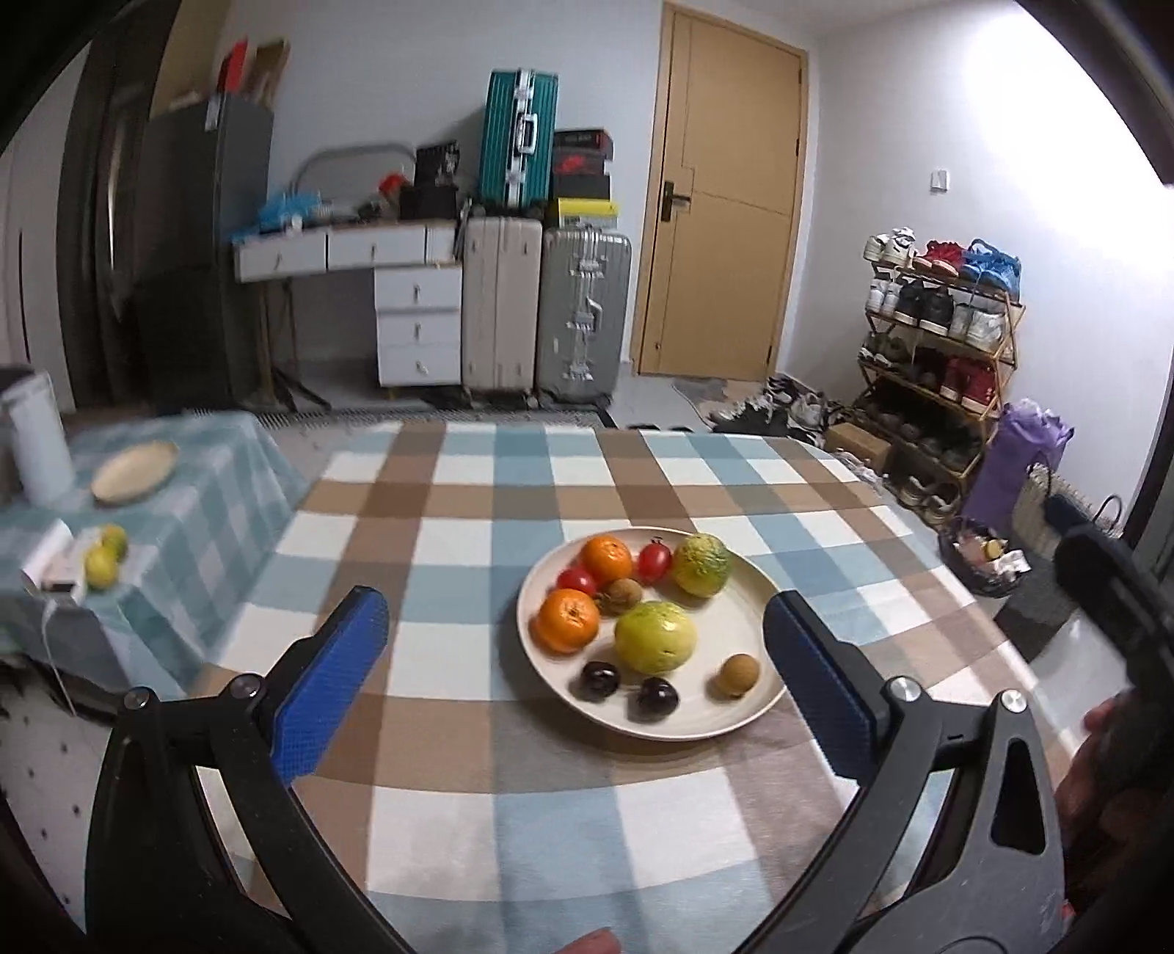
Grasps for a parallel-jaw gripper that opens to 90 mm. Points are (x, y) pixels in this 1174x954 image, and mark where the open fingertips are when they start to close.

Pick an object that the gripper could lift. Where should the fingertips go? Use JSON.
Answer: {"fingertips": [[593, 653], [704, 645]]}

